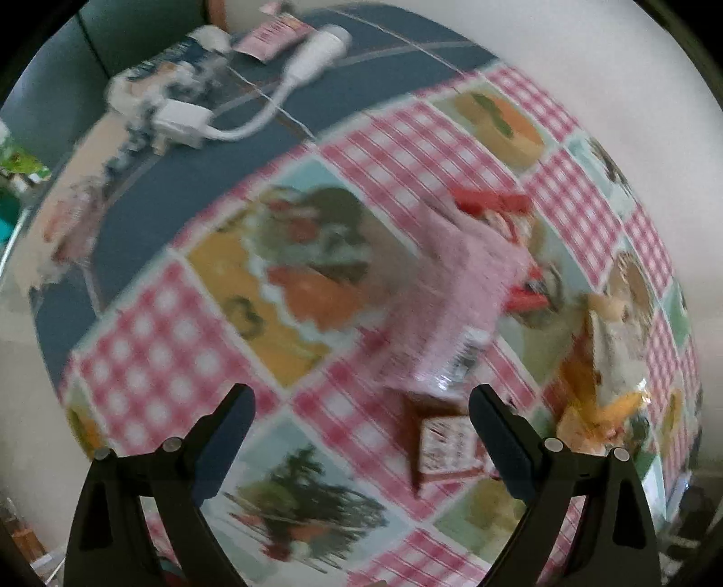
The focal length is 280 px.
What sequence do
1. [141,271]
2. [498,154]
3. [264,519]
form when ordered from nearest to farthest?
[264,519]
[141,271]
[498,154]

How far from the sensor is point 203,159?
17.3 centimetres

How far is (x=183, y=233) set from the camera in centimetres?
16.1

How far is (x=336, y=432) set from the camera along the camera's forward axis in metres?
0.15

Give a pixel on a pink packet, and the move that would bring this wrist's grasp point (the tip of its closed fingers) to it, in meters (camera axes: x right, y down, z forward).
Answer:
(452, 311), offset (0.041, -0.034, -0.011)

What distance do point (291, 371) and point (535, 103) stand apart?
389mm

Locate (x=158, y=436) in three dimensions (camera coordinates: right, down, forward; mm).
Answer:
(-133, 83, 134)

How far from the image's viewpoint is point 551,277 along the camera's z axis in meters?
0.19

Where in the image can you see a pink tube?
[270,33]

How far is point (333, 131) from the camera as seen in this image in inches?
7.39

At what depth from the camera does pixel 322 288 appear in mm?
165

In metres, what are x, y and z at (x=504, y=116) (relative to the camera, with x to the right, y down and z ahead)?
(0.156, -0.210, 0.216)

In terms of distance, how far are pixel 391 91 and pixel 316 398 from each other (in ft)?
0.89

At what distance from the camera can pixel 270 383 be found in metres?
0.15

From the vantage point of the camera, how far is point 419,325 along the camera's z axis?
4.95 inches

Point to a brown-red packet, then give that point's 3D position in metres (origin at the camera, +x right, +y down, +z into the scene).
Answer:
(447, 444), at (0.046, 0.072, 0.131)

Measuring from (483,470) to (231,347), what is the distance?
167 millimetres

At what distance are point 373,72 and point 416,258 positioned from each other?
0.713 ft

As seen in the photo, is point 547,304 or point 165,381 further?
point 547,304

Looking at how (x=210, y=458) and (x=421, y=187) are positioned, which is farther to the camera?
(x=421, y=187)
